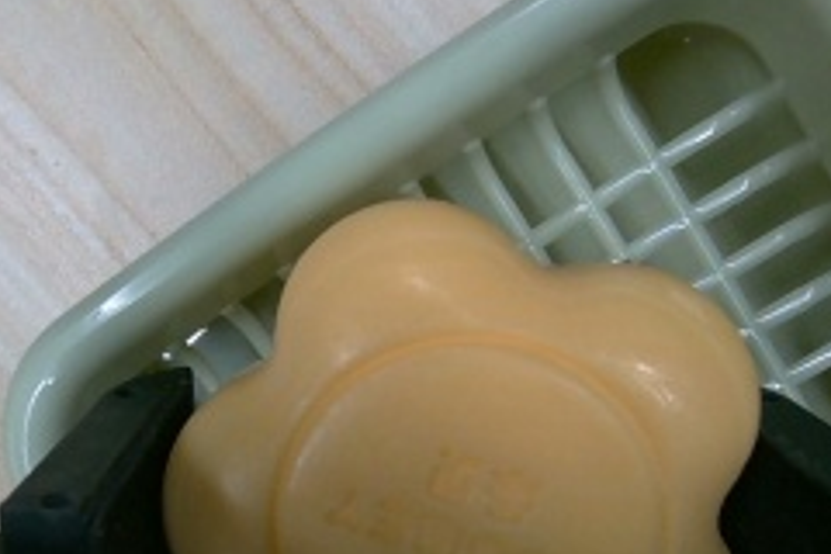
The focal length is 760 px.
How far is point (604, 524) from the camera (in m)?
0.07
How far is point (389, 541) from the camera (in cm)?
7.2
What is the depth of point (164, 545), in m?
0.08
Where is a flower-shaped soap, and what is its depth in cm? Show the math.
Location: (462, 493)
Edge pixels: (167, 496), (721, 496)
Size in the image = 721 - 167 = 554 px
Real size: about 5.6 cm
Depth = focal length * real size / size in the image = 760 * 5.6 / 554 = 7.7 cm
